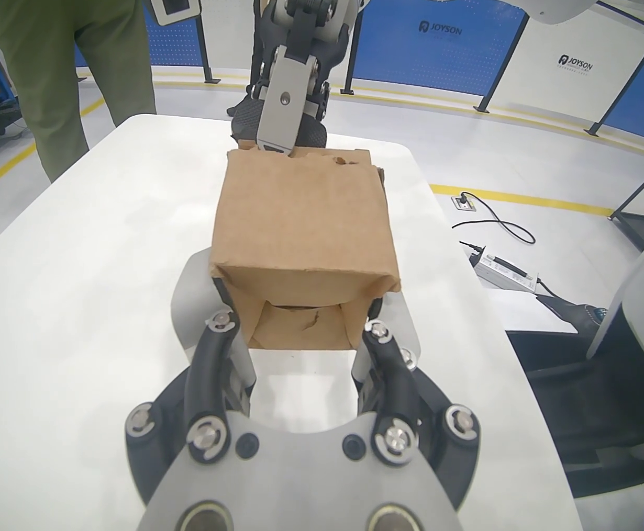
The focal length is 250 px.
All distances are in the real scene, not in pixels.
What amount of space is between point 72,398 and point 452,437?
25.8 cm

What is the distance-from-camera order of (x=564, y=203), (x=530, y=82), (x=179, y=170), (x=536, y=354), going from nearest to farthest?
(x=179, y=170) → (x=536, y=354) → (x=564, y=203) → (x=530, y=82)

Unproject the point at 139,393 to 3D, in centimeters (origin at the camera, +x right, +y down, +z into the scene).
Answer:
(-14.4, 10.1, 18.1)

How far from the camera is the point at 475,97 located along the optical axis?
2.72 m

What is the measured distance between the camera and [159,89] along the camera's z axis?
228.8cm

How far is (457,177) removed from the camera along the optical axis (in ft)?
5.94

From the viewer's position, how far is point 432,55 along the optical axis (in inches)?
95.15

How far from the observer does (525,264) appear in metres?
1.30

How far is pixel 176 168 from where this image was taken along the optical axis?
0.38 m

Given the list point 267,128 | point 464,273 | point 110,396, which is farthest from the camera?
point 464,273

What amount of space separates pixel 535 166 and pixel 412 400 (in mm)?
2714

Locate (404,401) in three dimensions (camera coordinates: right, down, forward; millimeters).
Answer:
(23, 38, 70)

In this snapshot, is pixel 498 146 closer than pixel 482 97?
Yes

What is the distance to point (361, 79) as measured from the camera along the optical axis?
8.512 feet

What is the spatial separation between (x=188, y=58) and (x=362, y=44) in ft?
5.61

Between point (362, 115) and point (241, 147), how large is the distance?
258.9 centimetres

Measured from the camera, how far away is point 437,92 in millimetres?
2681

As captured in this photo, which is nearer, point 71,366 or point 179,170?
point 71,366

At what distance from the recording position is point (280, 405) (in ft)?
0.64

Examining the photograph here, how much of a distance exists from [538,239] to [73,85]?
215.3 cm

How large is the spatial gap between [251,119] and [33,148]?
2.42m

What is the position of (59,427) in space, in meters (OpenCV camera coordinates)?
(-0.194, 0.120, 0.153)

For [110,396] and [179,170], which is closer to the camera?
[110,396]
